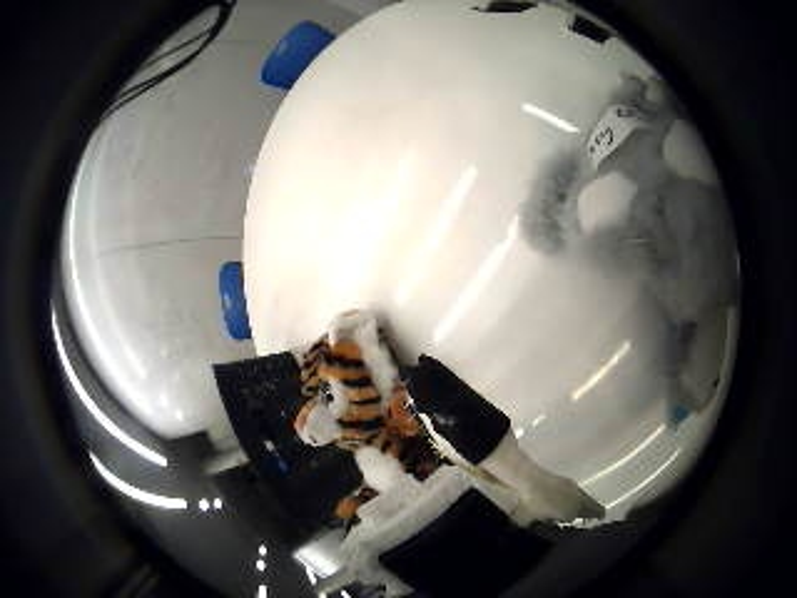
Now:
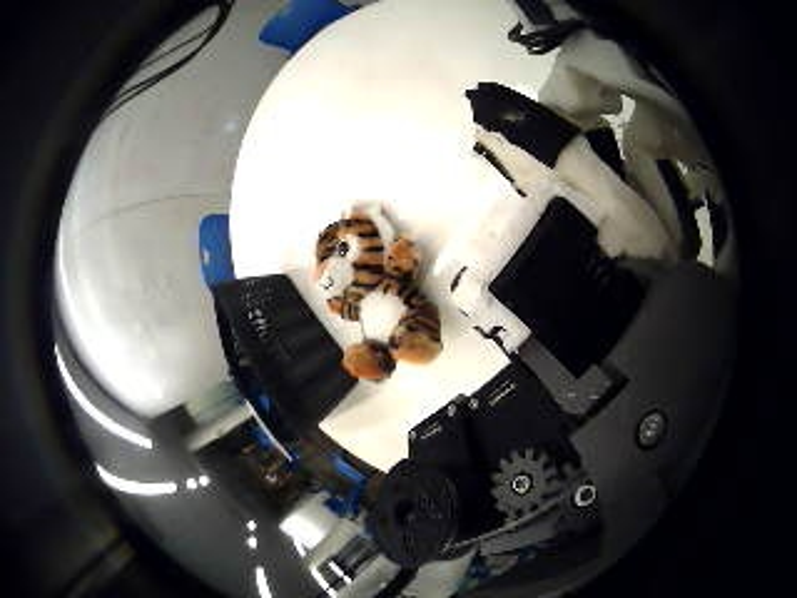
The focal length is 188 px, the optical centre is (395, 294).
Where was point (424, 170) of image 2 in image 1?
[438, 270]
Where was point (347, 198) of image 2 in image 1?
[341, 292]
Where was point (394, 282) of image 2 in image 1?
[396, 440]
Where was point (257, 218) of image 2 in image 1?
[265, 284]
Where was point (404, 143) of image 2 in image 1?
[405, 221]
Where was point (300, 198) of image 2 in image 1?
[296, 277]
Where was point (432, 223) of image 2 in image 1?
[451, 353]
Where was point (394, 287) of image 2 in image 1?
[395, 447]
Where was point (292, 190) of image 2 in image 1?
[290, 266]
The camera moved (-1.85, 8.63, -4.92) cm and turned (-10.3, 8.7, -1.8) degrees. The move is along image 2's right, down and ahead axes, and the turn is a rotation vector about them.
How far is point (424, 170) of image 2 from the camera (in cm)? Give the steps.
Match in image 1: (438, 270)
Lens distortion: too large to triangulate
Depth ≈ 16.2 cm
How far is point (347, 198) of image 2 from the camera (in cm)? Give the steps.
Match in image 1: (341, 292)
Lens distortion: too large to triangulate
Depth ≈ 21.7 cm
